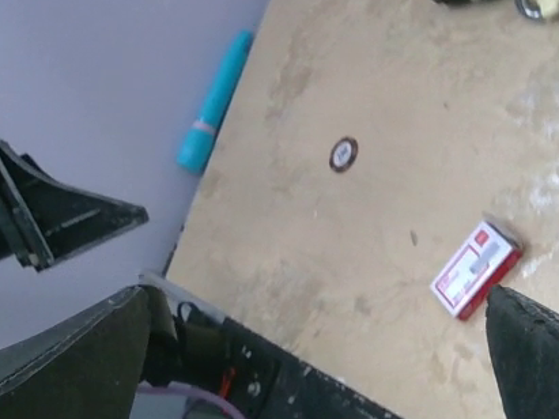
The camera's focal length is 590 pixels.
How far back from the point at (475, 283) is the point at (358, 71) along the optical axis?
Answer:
The point at (358, 71) is farther by 22.7 centimetres.
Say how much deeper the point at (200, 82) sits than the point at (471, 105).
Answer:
Around 41.7 centimetres deeper.
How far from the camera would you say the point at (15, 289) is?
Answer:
About 82.1 centimetres from the camera.
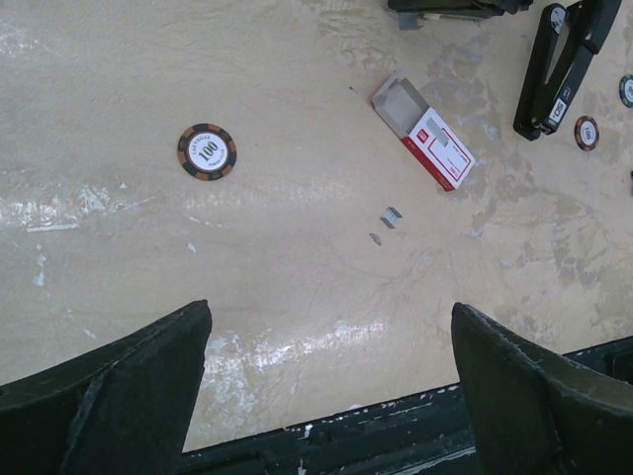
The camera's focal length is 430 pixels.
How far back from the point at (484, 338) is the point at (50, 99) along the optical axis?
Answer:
The point at (50, 99) is farther by 16.5 centimetres.
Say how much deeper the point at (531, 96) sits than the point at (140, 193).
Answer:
Around 11.7 centimetres deeper.
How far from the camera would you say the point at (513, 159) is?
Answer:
About 41.6 centimetres from the camera.
